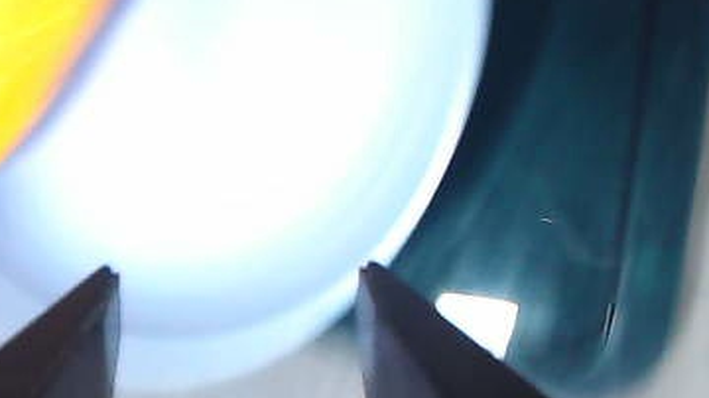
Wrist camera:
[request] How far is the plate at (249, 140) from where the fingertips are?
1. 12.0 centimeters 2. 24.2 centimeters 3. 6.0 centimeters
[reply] 1
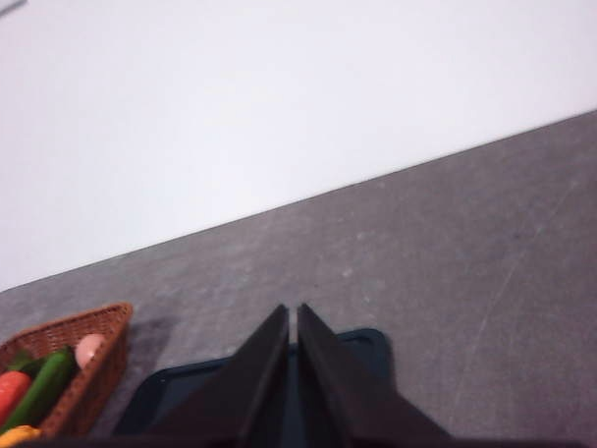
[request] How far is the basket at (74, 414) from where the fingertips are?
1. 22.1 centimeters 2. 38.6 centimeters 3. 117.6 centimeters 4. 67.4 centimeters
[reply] 2
